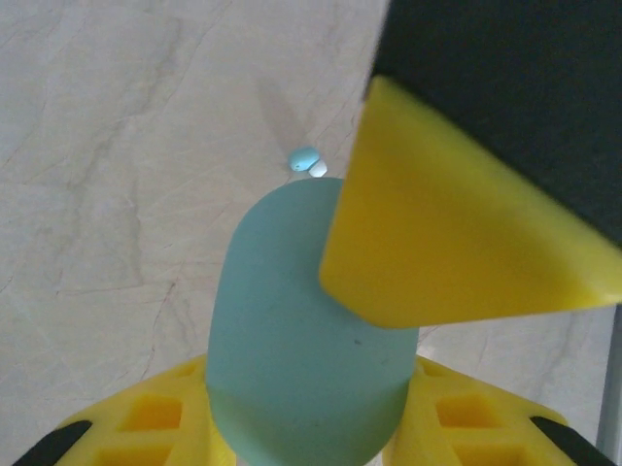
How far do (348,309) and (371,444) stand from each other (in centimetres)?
2.4

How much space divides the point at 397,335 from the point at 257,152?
0.208 metres

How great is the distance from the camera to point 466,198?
3.7 cm

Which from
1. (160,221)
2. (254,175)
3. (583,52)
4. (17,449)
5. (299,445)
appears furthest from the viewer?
(254,175)

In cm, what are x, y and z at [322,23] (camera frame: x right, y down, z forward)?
(1.4, -17.7, 31.8)

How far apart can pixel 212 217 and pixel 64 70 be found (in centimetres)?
13.9

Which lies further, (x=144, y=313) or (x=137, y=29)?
(x=137, y=29)

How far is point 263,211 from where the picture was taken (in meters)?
0.077

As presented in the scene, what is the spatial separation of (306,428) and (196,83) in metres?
0.255

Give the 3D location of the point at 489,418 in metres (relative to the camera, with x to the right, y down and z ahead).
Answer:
(0.031, 0.031, 0.063)

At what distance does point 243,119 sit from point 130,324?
151mm

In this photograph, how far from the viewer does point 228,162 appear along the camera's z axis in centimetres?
25.0

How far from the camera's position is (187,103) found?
25.9 cm

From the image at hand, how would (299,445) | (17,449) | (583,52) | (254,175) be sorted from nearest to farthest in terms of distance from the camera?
1. (583,52)
2. (299,445)
3. (17,449)
4. (254,175)

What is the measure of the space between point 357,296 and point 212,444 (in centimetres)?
3.4

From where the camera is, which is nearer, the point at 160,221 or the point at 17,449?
the point at 17,449

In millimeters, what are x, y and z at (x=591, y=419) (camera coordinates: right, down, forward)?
(187, 122, 247)

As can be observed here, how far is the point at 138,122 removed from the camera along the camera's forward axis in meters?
0.245

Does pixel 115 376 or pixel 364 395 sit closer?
pixel 364 395

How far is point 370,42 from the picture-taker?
0.325 meters

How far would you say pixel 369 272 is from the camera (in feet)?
0.182

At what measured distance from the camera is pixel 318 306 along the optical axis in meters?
0.070

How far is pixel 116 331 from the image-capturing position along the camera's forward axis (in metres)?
0.199
